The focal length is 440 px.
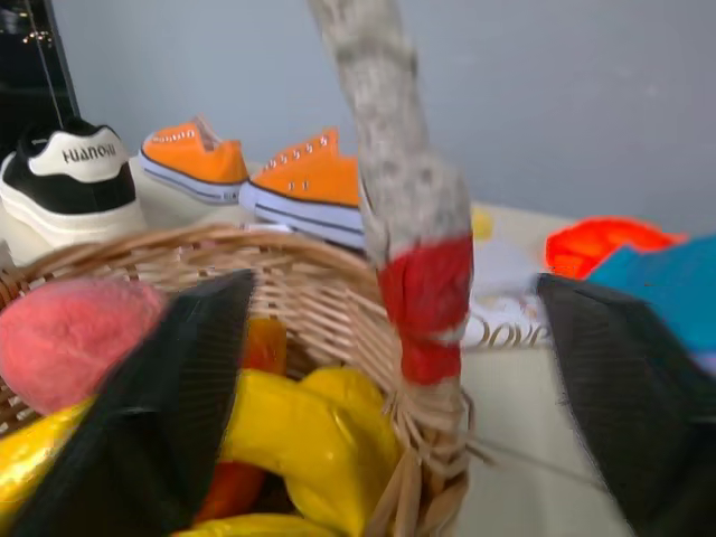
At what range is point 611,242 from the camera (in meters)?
0.384

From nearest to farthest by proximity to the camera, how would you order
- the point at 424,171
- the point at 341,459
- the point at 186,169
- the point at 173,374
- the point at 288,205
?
the point at 173,374 < the point at 424,171 < the point at 341,459 < the point at 288,205 < the point at 186,169

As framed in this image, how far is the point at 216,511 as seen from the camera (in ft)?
0.541

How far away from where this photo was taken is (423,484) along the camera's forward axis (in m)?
0.114

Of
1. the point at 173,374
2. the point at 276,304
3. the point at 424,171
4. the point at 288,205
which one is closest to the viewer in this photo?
the point at 173,374

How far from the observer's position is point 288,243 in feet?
0.692

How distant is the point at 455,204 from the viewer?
3.48 inches

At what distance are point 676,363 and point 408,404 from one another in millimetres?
63

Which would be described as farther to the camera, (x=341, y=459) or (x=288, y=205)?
(x=288, y=205)

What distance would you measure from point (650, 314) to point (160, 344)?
0.078 metres

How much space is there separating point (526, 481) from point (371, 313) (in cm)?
11.1

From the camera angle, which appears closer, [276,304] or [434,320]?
[434,320]

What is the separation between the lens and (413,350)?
102mm

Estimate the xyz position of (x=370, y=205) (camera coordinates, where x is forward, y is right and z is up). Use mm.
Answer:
(88, 4, 13)

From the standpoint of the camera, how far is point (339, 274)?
199mm

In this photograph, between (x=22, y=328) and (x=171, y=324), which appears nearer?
(x=171, y=324)

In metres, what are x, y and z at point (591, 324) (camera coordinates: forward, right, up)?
(0.078, 0.043, -0.010)

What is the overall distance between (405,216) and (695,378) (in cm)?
5.2

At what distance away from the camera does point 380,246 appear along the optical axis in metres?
0.091

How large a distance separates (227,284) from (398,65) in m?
0.053

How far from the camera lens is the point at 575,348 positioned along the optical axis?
0.084 metres

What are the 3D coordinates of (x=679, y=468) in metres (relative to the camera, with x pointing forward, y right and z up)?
(0.060, 0.046, -0.028)
